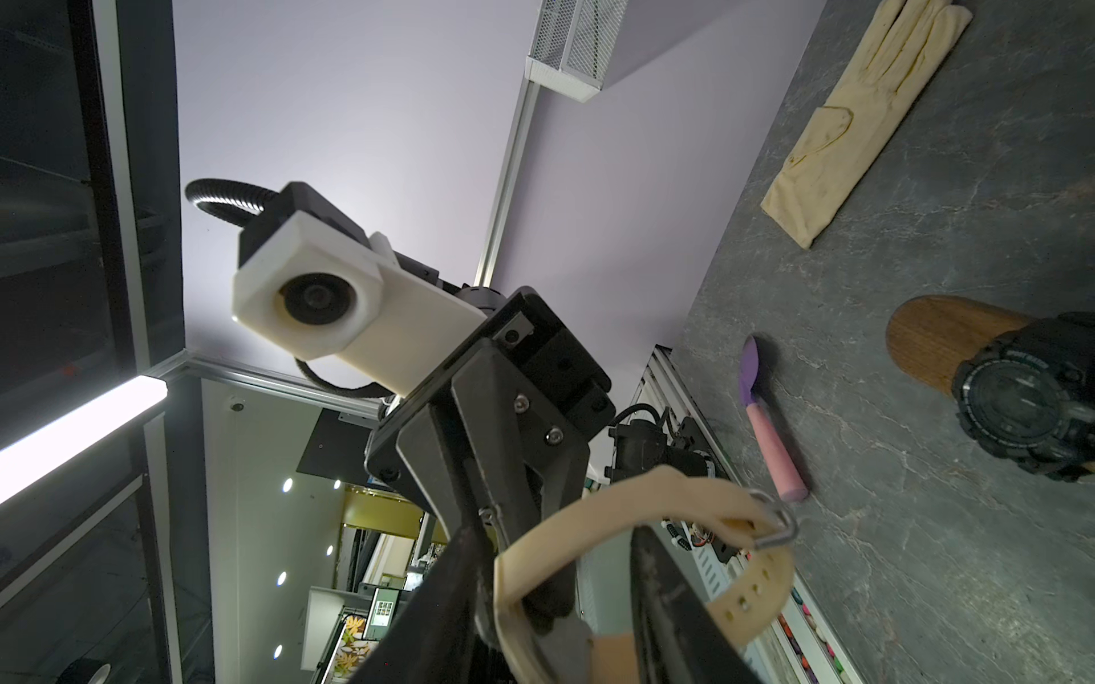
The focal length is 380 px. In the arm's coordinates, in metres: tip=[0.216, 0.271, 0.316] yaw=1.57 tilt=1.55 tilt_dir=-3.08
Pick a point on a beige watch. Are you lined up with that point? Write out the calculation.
Beige watch: pixel (728, 502)
Spot straight below the gripper: (552, 551)
Offset right in the picture ≈ 0.023 m
Offset up in the picture ≈ 0.006 m
Picture right, in the arm's axes = (cos(yaw), sin(yaw)) = (cos(1.57), sin(1.57)) = (0.001, 1.000)
Picture up, in the arm's axes = (-sin(yaw), cos(yaw)) = (-1.000, 0.001)
Move = offset right * picture right + offset up * picture up = 0.023 * (0.001, 1.000) + 0.006 * (-1.000, 0.001) = (-0.006, 0.023) m
Target = tip + move = (0.216, 0.271) + (-0.006, 0.023) = (0.210, 0.294) m
Length of the move = sqrt((-0.006)^2 + 0.023^2) = 0.024 m
Lined up (within 0.02 m)? 0.024 >= 0.02, so no
